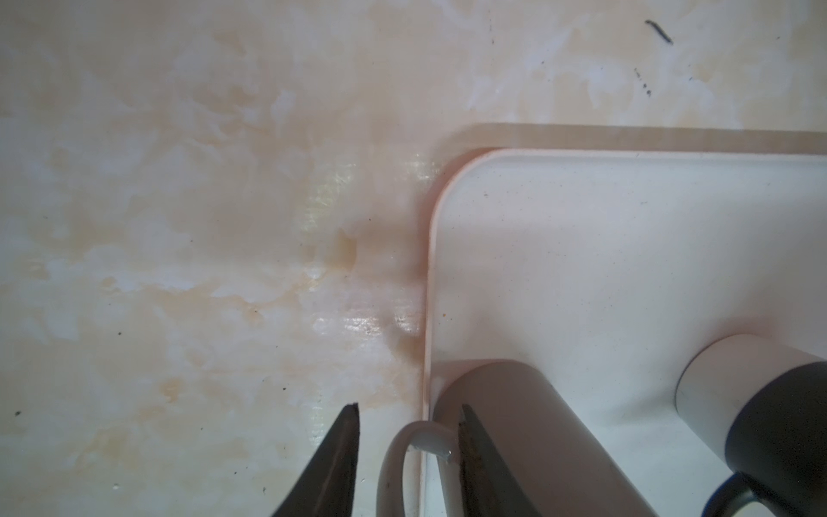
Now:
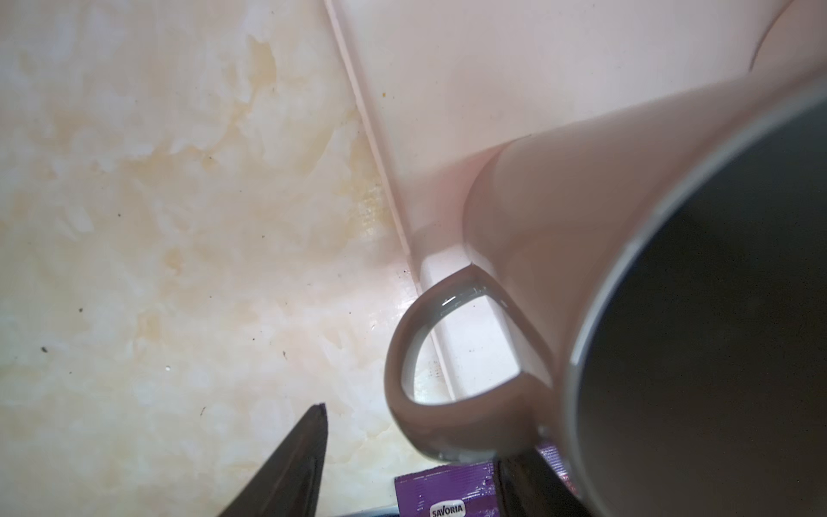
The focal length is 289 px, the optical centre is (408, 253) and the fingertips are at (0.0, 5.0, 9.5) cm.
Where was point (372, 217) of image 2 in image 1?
[398, 396]
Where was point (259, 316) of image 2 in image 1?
[250, 454]
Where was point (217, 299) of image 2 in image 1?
[208, 432]
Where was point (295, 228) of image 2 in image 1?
[319, 389]
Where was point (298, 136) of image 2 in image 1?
[353, 319]
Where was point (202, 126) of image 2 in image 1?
[257, 284]
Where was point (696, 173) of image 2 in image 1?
out of view
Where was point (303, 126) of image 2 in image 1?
[362, 313]
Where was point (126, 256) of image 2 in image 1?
[111, 373]
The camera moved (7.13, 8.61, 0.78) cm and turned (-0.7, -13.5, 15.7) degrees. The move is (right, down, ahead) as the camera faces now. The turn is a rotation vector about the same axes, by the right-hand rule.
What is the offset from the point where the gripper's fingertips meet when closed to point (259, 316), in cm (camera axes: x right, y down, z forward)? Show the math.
Same point in image 1: (250, 454)
Lens distortion: small
Without the rotation = (250, 454) rotated by (0.7, 13.5, -15.7) degrees = (383, 458)
Parallax in y = 458 - 316 = 142 px
Pixels from centre = 458 - 253 = 205 px
Depth = (focal length * move down - pixels from centre * move ahead) / parallax = (289 * 8.61 - 205 * 0.78) / 142 = (2488.29 - 159.9) / 142 = 2328.39 / 142 = 16.4 cm
Right of the camera ~ -8.4 cm
Down from the camera ~ 3.3 cm
From the fingertips = (right, down, depth) - fingertips = (-8.4, 3.3, 16.4) - (0.0, 5.0, 9.5) = (-8.4, -1.7, 6.9) cm
Would closing now pinch that exact spot? no
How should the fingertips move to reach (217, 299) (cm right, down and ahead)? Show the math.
Same point in image 1: (208, 432)
Lens distortion: small
Without the rotation = (208, 432) rotated by (0.7, 13.5, -15.7) degrees = (343, 443)
Parallax in y = 443 - 299 = 144 px
Pixels from centre = 443 - 253 = 190 px
Depth = (focal length * move down - pixels from centre * move ahead) / parallax = (289 * 8.61 - 190 * 0.78) / 144 = (2488.29 - 148.2) / 144 = 2340.09 / 144 = 16.3 cm
Right of the camera ~ -10.8 cm
Down from the camera ~ 2.4 cm
From the fingertips = (right, down, depth) - fingertips = (-10.8, 2.4, 16.3) - (0.0, 5.0, 9.5) = (-10.8, -2.6, 6.8) cm
Would closing now pinch that exact spot? no
